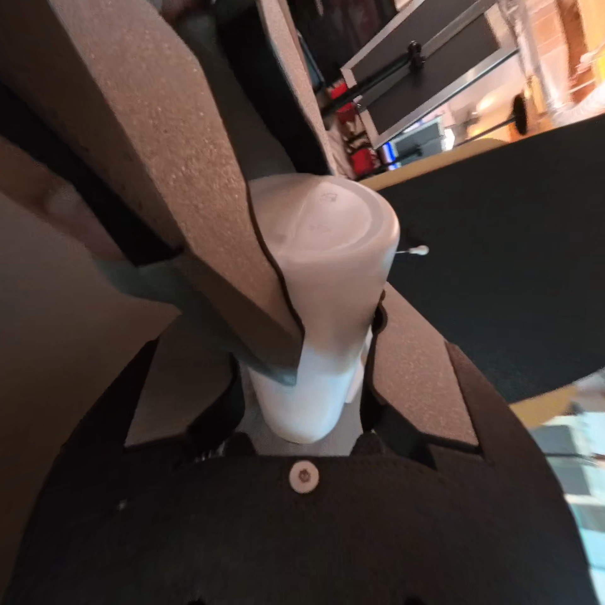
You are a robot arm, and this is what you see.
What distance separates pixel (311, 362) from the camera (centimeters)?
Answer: Approx. 10 cm.
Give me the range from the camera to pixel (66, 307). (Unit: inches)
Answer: Approx. 6 in.
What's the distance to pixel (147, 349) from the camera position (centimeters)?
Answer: Approx. 8 cm.
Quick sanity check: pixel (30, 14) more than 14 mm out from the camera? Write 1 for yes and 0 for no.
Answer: 1
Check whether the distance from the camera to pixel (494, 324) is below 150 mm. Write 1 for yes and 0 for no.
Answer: 0
